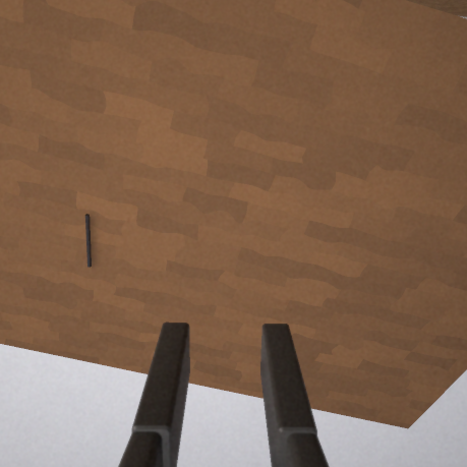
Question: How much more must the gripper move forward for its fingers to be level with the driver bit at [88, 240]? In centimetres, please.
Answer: 12.7 cm

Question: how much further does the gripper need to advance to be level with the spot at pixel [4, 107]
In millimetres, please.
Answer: 106 mm

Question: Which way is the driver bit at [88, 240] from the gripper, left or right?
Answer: left

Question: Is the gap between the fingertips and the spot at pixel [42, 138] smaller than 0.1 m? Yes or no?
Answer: no

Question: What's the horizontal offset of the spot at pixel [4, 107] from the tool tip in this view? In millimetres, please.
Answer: left by 127 mm

